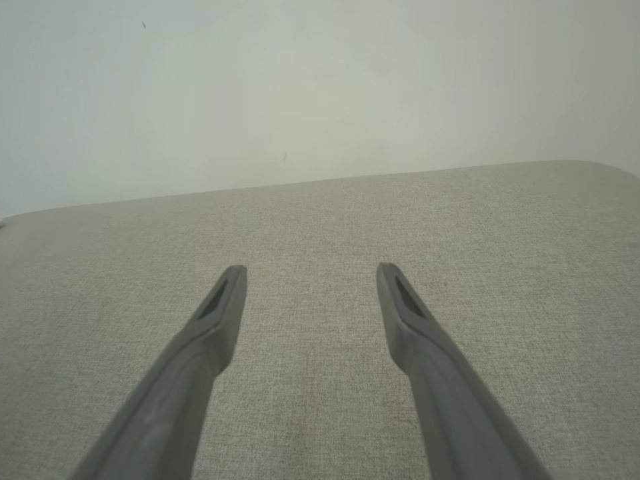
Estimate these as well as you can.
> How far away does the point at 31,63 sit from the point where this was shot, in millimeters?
around 593 mm
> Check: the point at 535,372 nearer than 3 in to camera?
no
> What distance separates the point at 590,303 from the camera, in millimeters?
around 208 mm
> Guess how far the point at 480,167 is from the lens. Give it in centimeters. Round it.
around 44 cm
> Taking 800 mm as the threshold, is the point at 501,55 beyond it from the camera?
no
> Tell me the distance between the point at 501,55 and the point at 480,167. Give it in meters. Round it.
around 0.22 m
